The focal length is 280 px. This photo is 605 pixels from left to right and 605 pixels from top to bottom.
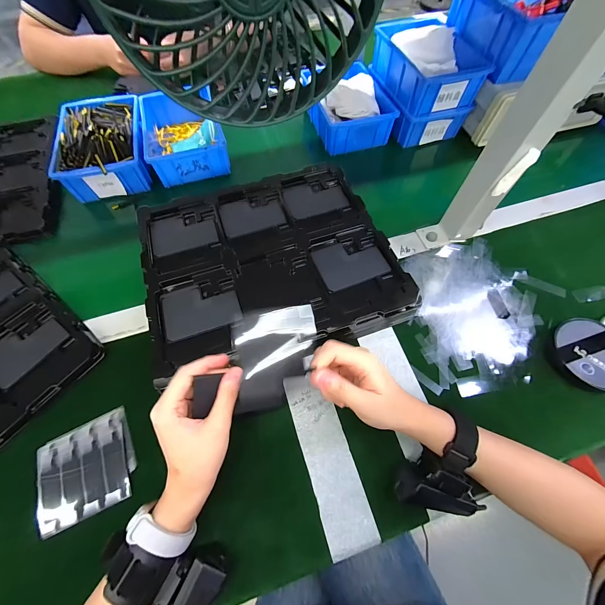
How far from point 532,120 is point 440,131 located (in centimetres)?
31.2

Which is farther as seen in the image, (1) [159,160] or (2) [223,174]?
(2) [223,174]

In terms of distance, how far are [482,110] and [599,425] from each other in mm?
527

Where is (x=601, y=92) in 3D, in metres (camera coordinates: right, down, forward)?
(0.570, -0.400, 0.534)

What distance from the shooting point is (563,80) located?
0.827 feet

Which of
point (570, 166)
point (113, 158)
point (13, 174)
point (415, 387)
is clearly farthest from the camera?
point (570, 166)

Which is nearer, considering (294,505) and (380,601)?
(294,505)

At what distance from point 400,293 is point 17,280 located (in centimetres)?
54.5

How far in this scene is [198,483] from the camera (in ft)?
0.794

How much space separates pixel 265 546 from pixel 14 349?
38.9 centimetres

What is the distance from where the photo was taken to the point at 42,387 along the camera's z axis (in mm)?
339

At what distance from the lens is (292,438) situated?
0.320 meters

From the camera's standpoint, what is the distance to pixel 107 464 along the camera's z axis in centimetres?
30.6

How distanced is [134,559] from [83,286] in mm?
367

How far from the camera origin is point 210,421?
0.252 m

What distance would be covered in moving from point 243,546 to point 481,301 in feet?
1.369

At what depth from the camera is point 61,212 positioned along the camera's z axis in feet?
1.593

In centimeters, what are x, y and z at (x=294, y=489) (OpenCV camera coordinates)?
(-0.8, 20.0, 30.0)

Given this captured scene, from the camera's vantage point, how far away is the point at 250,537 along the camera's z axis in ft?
0.928

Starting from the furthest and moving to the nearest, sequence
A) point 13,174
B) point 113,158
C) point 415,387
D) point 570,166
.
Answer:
point 570,166
point 13,174
point 113,158
point 415,387

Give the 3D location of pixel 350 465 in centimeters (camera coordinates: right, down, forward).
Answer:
(5.3, 18.0, 30.9)

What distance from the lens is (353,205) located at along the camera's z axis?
42.4 centimetres

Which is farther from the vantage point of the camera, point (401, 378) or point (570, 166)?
point (570, 166)
